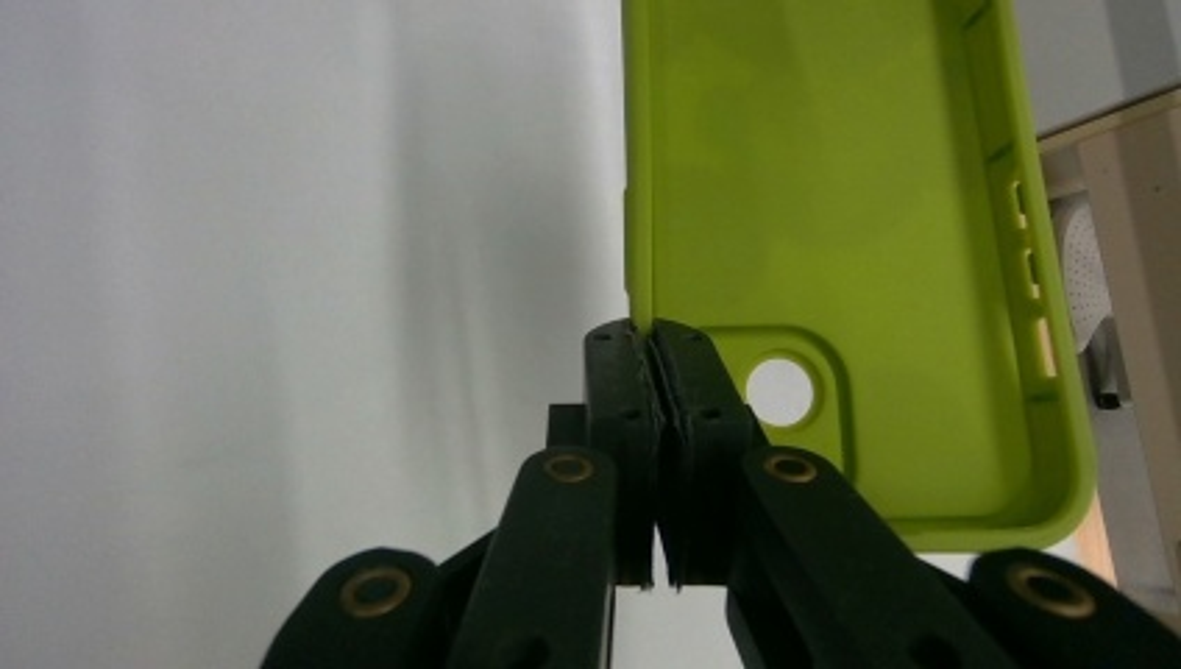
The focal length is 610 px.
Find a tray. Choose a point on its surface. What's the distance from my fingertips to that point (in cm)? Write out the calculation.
Where the fingertips would meet: at (636, 380), depth ~ 11.2 cm
Tray: at (842, 235), depth ~ 10.1 cm
Forward = object depth - fingertip depth = 10.1 - 11.2 = -1.1 cm
Right of the fingertips ~ 3.4 cm
Down from the fingertips ~ -2.5 cm
Straight-line distance = sqrt(forward**2 + right**2 + down**2) = sqrt((-1.1)**2 + 3.4**2 + (-2.5)**2) = 4.4 cm
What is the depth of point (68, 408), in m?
0.13
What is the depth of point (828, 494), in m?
0.06
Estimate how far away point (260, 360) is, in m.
0.15
